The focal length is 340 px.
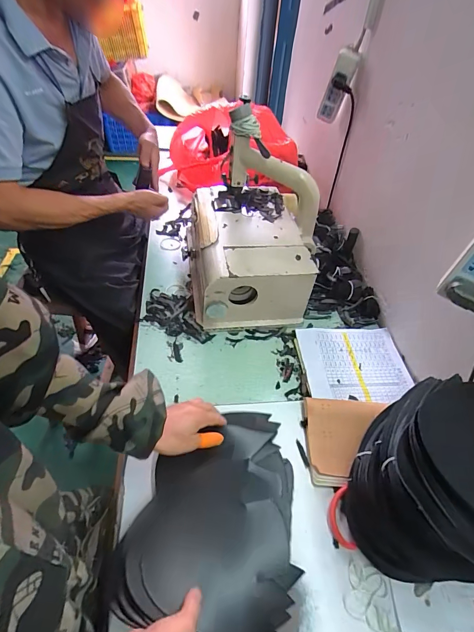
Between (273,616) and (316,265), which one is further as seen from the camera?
(316,265)

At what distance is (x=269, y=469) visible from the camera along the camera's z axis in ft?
1.71

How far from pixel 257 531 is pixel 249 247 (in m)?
0.48

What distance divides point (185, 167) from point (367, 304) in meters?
0.68

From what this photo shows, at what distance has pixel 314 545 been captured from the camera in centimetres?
47.3

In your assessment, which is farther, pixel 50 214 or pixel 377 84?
pixel 377 84

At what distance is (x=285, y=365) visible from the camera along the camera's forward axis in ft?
2.21

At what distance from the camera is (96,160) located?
733mm

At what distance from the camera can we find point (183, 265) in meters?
0.82

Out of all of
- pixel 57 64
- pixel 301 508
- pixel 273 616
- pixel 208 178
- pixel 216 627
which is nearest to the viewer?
pixel 216 627

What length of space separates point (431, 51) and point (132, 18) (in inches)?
77.66

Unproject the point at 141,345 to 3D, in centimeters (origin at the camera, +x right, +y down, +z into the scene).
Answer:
(-19.1, 5.9, 67.5)

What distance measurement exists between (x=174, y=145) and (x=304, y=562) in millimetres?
1105

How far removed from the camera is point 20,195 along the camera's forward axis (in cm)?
58.2

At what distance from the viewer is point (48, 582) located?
10.39 inches

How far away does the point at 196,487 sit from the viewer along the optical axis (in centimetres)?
47.8

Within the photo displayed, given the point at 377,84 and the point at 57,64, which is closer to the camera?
the point at 57,64

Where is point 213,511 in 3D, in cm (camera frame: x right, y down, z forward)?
(-3.2, 26.3, 45.4)

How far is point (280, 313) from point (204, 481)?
1.196ft

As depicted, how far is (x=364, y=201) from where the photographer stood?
94.8 cm

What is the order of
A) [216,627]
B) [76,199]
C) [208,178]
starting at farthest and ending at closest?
1. [208,178]
2. [76,199]
3. [216,627]

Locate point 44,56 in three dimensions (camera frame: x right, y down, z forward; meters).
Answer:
(-0.304, -0.409, 0.533)

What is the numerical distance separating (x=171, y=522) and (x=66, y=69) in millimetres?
732
